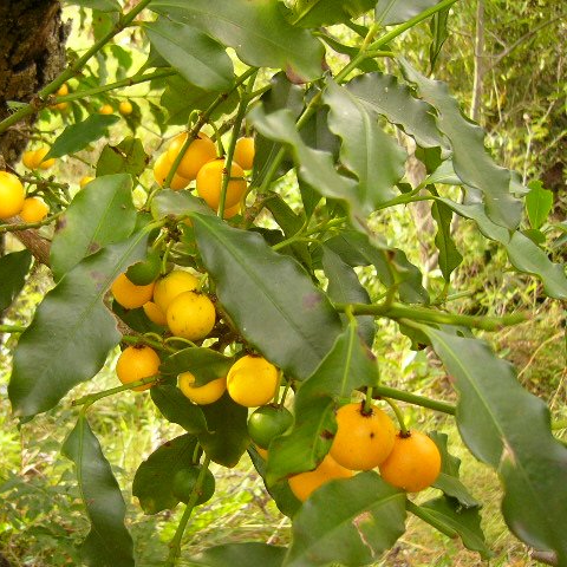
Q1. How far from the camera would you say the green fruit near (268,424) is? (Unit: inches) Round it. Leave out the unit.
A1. 15

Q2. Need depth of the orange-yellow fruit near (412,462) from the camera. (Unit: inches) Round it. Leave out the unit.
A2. 15

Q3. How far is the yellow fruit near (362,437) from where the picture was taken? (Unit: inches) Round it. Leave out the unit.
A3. 14

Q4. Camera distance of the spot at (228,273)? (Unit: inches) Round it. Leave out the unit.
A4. 15

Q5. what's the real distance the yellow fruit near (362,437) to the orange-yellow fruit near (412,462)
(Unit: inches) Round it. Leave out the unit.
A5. 1

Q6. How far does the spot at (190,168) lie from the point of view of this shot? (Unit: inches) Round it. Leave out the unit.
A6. 18

